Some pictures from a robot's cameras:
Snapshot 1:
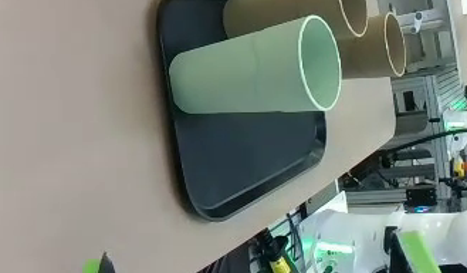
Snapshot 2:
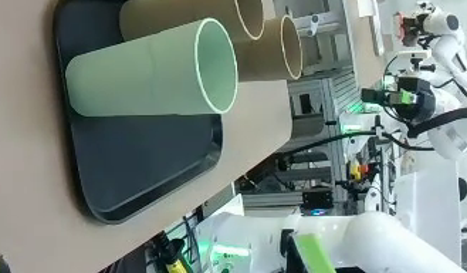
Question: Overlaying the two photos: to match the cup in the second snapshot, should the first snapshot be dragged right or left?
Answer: left

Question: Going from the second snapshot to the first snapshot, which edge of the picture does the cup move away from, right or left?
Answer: left

